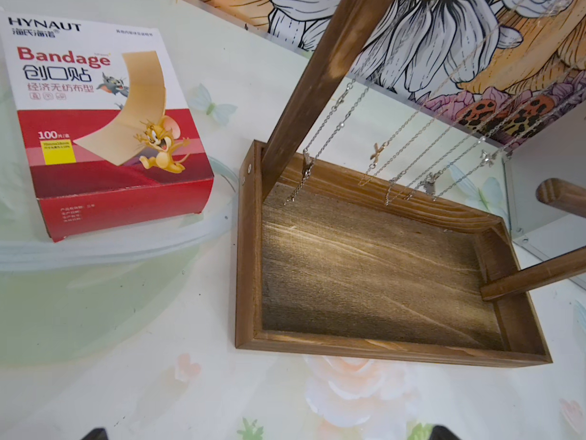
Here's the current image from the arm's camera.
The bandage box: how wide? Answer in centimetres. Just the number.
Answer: 10.3
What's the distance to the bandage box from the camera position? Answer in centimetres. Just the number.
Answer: 20.2
